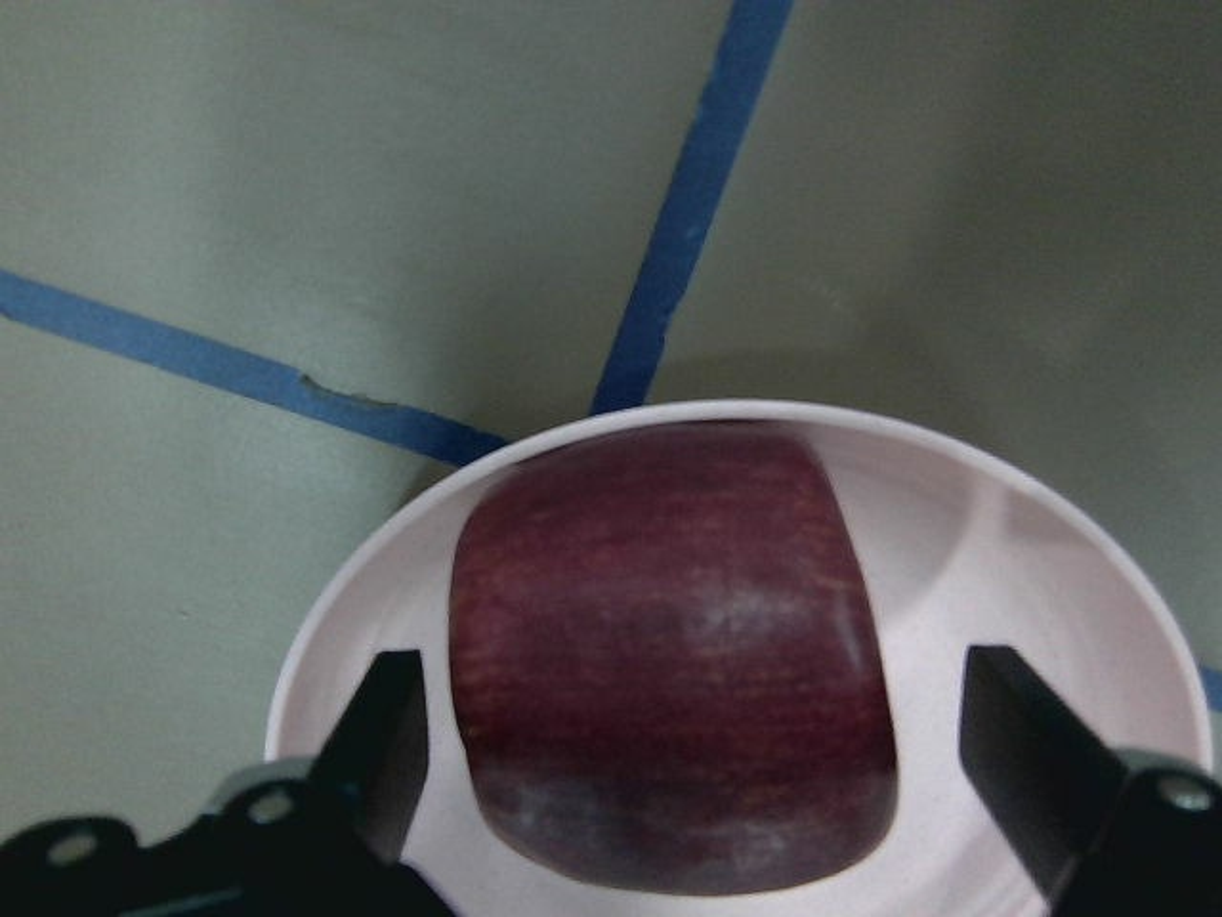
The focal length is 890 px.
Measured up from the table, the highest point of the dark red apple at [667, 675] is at 8.2 centimetres.
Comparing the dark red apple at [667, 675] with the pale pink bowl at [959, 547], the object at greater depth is the pale pink bowl.
